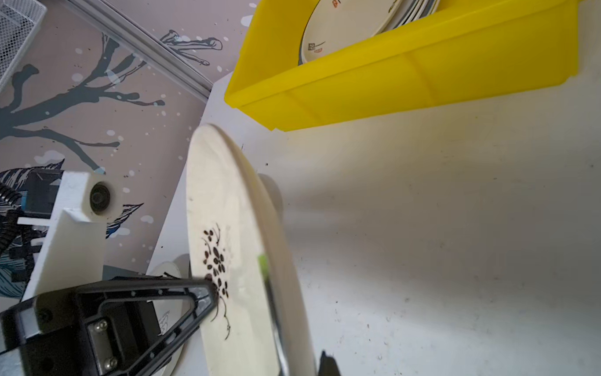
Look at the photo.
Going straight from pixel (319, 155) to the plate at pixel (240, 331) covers 25.5 centimeters.
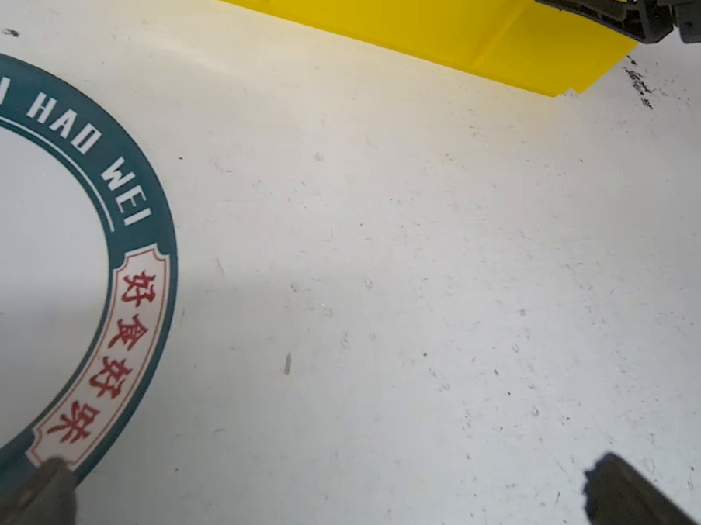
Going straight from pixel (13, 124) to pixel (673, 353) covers 36.8 centimeters.
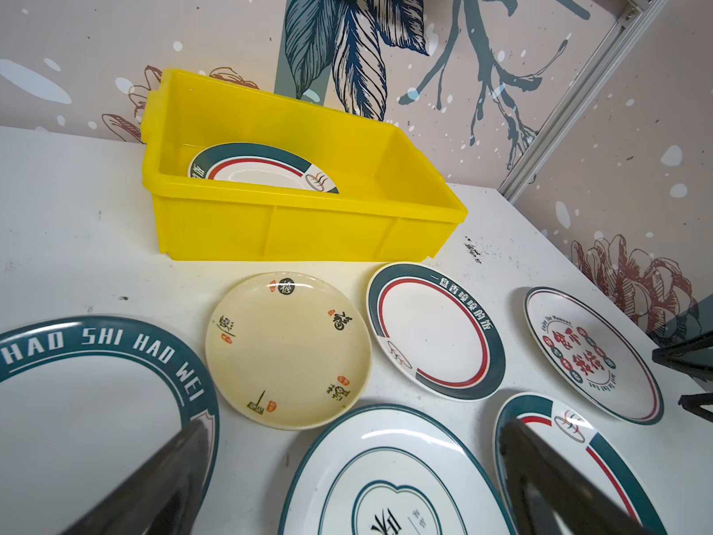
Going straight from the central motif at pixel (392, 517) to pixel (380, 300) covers 19.4 centimeters.
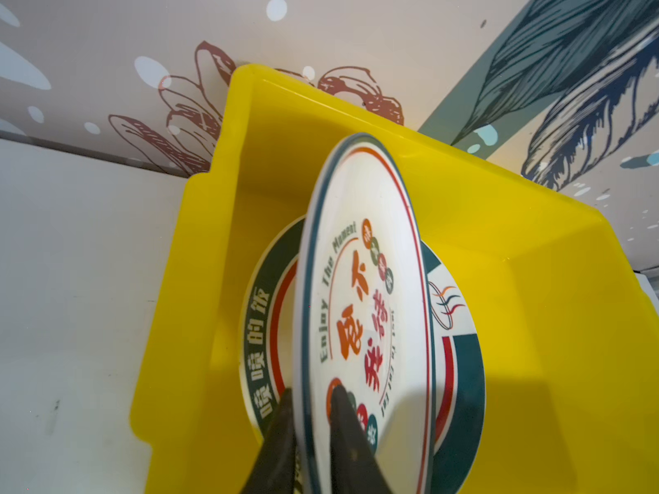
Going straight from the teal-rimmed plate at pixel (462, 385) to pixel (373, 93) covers 21.5 centimeters.
